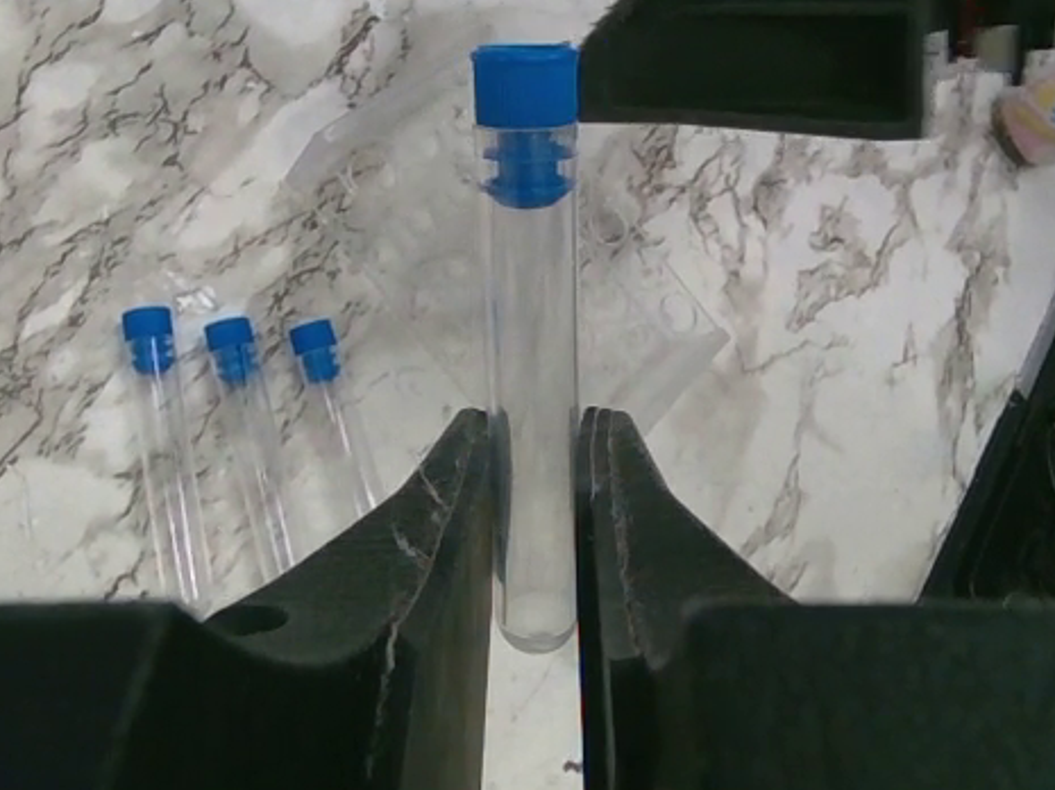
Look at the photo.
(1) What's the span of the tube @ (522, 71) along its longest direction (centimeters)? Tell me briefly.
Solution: 7.9 centimeters end to end.
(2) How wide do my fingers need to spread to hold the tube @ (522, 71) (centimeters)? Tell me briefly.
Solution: roughly 1.1 centimeters
